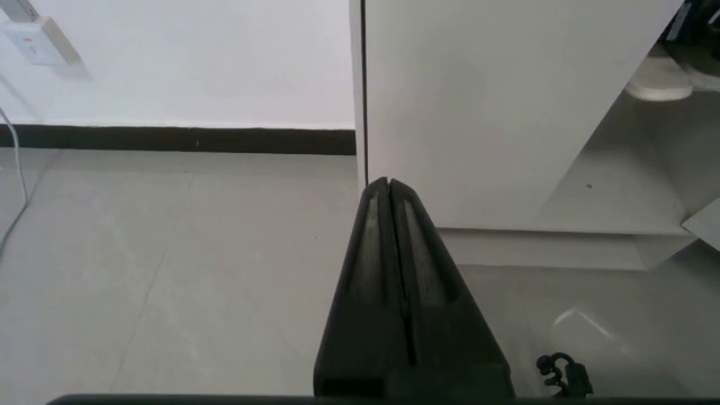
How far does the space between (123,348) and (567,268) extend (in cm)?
70.7

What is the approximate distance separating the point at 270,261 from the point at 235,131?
0.868 feet

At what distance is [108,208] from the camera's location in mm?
684

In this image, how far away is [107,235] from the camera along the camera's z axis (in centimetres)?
65.3

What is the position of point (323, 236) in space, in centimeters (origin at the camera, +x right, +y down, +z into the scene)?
(-5.9, 5.4, 64.1)

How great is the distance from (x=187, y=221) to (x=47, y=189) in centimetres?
30.7

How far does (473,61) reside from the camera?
0.297m

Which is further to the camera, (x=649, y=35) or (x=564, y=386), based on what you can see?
(x=564, y=386)

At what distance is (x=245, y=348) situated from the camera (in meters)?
0.541

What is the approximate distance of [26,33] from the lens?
54.5cm

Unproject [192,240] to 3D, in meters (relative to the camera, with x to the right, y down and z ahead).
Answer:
(-0.288, 0.061, 0.643)

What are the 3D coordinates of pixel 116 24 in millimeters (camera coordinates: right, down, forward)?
(-364, -275, 552)

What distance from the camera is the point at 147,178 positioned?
72.0 centimetres

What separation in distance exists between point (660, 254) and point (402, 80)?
0.526 meters

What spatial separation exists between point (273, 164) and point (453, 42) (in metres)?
0.508

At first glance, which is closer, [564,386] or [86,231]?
[564,386]

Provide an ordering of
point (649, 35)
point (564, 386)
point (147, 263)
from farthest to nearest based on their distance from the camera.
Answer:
point (147, 263) > point (564, 386) > point (649, 35)

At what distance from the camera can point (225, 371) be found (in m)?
0.523

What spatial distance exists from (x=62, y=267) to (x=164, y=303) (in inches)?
8.17

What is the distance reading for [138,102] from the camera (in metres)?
0.665

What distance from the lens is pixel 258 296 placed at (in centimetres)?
58.4

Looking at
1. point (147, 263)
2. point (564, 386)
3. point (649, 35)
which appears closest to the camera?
point (649, 35)
